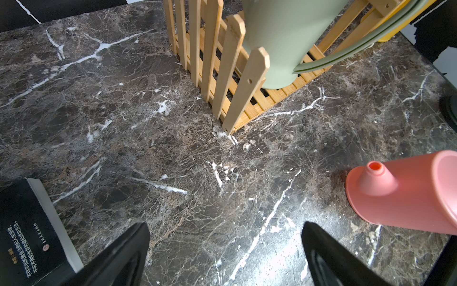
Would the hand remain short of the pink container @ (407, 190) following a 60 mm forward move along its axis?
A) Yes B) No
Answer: A
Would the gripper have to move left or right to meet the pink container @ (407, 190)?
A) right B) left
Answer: A
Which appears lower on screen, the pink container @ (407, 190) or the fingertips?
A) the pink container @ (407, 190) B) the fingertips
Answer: B
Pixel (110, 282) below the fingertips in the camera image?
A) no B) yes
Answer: B
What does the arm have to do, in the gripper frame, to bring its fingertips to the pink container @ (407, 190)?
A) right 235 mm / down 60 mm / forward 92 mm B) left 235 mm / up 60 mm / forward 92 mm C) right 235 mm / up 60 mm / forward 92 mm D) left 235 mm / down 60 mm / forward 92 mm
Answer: A
